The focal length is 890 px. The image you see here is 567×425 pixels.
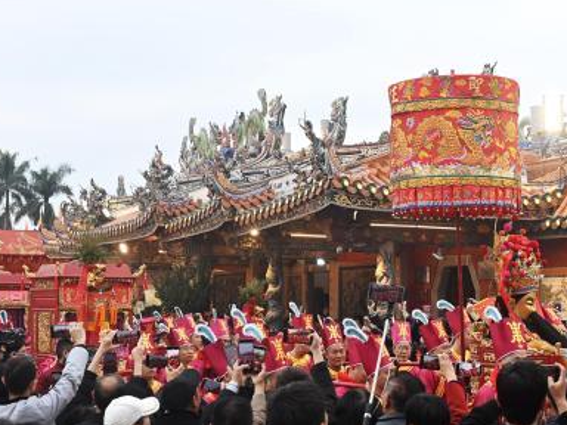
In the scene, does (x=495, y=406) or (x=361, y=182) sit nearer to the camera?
(x=495, y=406)

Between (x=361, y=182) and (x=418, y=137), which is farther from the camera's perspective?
(x=361, y=182)

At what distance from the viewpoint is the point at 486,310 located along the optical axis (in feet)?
20.5

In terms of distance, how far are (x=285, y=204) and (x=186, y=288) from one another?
17.0 feet

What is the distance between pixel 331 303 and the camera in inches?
716

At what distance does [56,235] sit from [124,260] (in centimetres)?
469

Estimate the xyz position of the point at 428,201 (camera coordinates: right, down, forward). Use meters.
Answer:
(1.23, -0.09, 7.43)

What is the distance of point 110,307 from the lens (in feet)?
43.8

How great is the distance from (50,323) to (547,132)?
11133 millimetres

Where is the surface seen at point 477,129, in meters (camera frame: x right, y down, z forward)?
(1.60, -0.69, 7.23)

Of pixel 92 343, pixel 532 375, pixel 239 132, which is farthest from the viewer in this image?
pixel 239 132

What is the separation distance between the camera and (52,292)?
12.4 metres

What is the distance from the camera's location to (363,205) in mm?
12799

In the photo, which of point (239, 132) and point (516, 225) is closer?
point (516, 225)

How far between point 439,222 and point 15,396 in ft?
33.4

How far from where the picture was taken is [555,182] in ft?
45.8

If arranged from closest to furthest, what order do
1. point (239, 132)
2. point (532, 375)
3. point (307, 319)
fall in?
point (532, 375), point (307, 319), point (239, 132)

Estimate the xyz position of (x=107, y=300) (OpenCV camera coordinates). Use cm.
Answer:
(-259, 130, 1337)

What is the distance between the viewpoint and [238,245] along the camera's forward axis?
1745 centimetres

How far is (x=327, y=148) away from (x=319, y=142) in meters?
0.14

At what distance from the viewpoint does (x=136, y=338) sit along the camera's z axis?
6942 millimetres

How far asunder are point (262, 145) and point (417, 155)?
14496mm

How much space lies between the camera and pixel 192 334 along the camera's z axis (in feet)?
29.7
